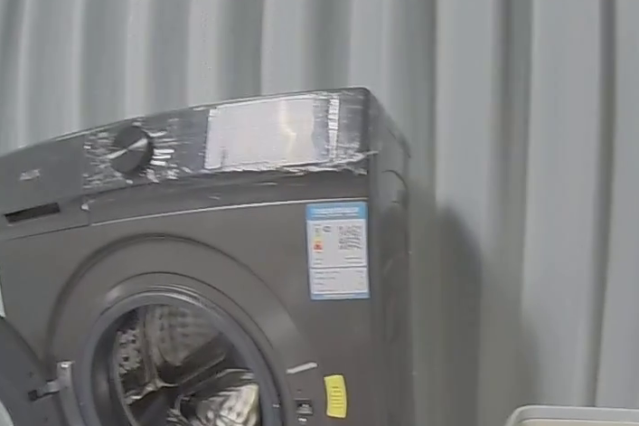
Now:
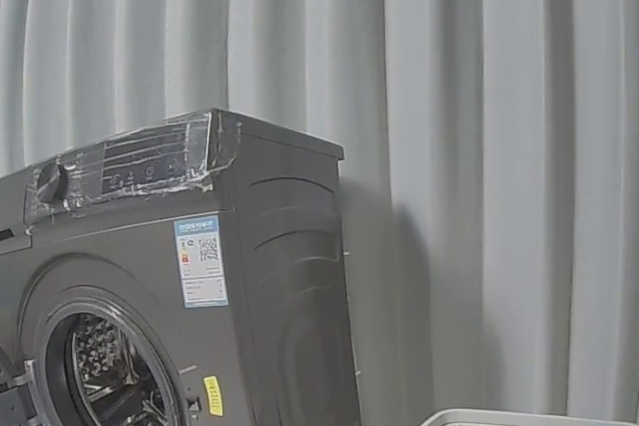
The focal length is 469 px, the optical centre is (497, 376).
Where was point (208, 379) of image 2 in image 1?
[330, 378]
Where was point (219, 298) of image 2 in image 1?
[358, 289]
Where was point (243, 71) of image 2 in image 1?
[287, 61]
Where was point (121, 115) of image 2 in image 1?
[137, 101]
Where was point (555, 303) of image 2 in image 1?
[594, 305]
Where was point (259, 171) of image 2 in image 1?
[386, 159]
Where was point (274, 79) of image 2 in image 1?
[320, 71]
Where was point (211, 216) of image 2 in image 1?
[357, 202]
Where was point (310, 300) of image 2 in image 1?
[400, 298]
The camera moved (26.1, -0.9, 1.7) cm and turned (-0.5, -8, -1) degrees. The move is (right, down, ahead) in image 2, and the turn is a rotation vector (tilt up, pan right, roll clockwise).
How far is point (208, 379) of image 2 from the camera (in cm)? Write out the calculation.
Same point in image 1: (330, 378)
Lens distortion: too large to triangulate
Estimated depth ~ 56.8 cm
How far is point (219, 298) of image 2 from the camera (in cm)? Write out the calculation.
Same point in image 1: (358, 289)
Lens distortion: too large to triangulate
Estimated depth ~ 52.9 cm
